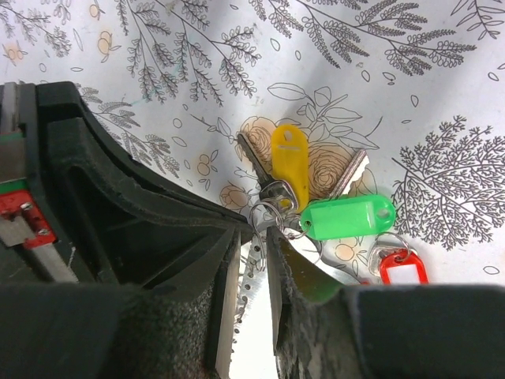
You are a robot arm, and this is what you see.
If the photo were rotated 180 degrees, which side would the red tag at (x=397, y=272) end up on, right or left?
left
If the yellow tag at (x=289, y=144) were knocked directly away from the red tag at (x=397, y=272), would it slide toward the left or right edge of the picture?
left
